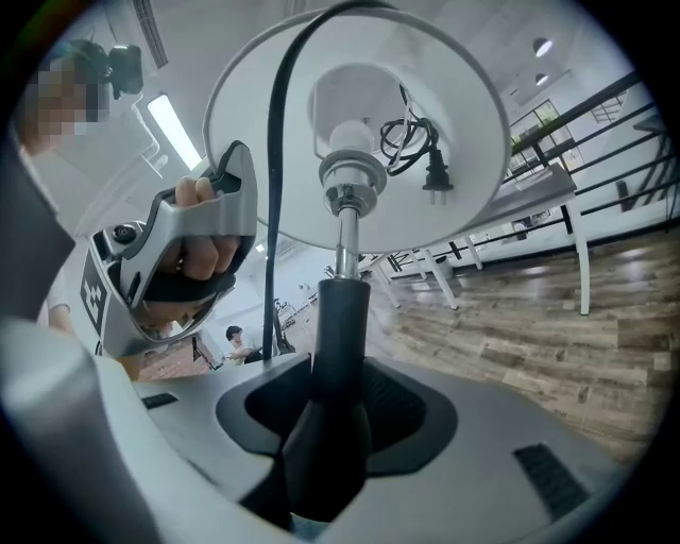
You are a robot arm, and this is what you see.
From this vantage point, how far off is the point at (x=356, y=300)? About 9.0 centimeters from the camera.
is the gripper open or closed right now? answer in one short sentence it's closed around something.
Could you estimate how far the black stem at pixel (x=338, y=318) is from the camera? I'd estimate 8.8 centimeters.
is the point at (x=282, y=289) closer than 900 centimeters to the camera yes
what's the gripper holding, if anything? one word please lamp
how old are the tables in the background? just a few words can't tell from the photo
